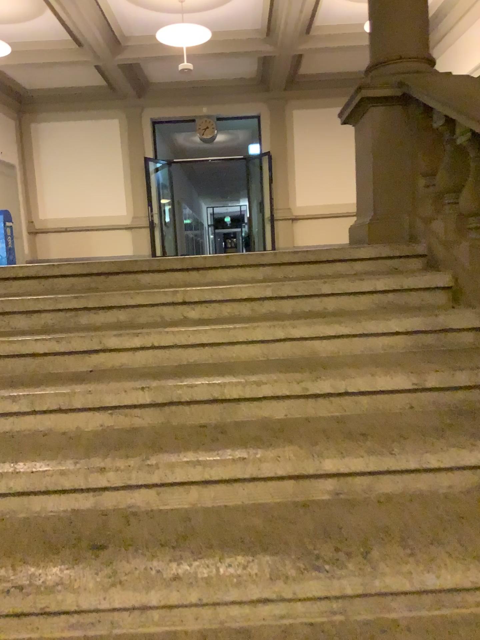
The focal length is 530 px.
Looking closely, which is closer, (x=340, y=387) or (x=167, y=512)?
(x=167, y=512)

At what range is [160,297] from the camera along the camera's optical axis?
2564 mm

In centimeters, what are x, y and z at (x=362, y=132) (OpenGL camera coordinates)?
(74, 109, -320)

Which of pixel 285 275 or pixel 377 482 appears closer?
pixel 377 482

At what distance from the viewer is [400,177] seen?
3.15 meters

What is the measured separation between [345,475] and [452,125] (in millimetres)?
1976

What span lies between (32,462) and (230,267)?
150 centimetres

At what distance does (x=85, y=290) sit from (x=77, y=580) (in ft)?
5.51

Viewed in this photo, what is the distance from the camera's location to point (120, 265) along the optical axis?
2928mm

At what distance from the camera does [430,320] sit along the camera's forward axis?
7.58ft

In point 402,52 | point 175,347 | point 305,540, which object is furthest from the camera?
point 402,52

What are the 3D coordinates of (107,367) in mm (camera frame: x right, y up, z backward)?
(-527, -219, -2131)

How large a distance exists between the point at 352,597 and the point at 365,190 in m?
2.56

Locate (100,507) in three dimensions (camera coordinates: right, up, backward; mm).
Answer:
(-418, -585, -1598)

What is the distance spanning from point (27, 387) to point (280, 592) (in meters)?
1.27

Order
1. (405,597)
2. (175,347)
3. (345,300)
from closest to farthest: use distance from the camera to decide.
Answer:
1. (405,597)
2. (175,347)
3. (345,300)

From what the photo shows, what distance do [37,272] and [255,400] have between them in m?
1.65

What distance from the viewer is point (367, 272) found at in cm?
274

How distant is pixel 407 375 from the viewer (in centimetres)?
197

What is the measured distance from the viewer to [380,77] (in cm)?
302

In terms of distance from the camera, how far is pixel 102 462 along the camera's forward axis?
163 cm

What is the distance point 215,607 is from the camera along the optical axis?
130cm

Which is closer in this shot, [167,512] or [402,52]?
[167,512]
